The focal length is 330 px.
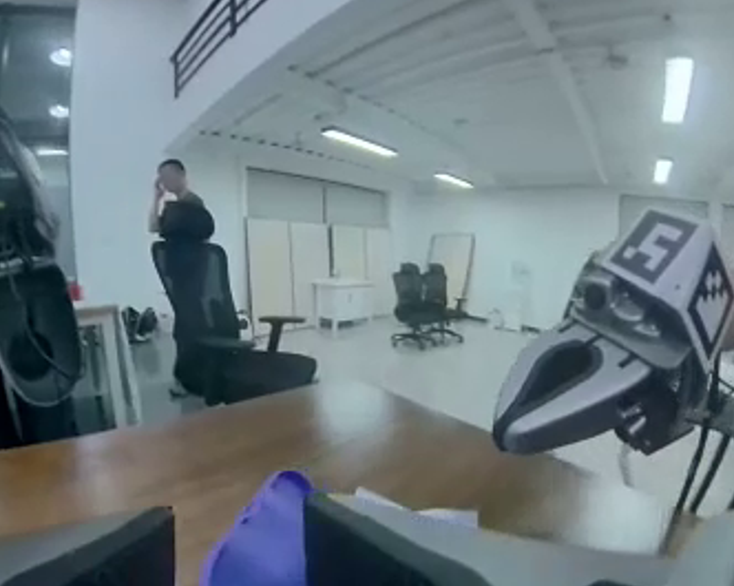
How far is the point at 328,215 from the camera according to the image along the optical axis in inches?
218.86

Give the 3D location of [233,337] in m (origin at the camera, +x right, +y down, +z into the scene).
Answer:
(-0.594, 0.195, 1.420)

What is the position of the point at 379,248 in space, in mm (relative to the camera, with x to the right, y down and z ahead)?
(236, -821, 6507)

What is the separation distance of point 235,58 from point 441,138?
2883mm

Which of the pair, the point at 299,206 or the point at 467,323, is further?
the point at 467,323

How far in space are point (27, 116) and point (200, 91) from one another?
2028mm

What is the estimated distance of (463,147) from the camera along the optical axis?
472.4cm

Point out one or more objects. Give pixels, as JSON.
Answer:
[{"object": "lid", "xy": [259, 567]}]

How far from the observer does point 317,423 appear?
39.9 cm

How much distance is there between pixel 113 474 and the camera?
222 millimetres

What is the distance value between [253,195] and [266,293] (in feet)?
4.53

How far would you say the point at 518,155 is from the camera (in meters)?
4.87

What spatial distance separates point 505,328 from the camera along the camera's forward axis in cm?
616.2

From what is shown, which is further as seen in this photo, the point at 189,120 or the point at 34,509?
the point at 189,120

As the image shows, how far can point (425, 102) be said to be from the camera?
3.39m

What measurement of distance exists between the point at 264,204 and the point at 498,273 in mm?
4243

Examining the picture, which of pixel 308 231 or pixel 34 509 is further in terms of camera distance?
pixel 308 231

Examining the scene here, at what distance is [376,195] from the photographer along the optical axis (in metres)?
6.47
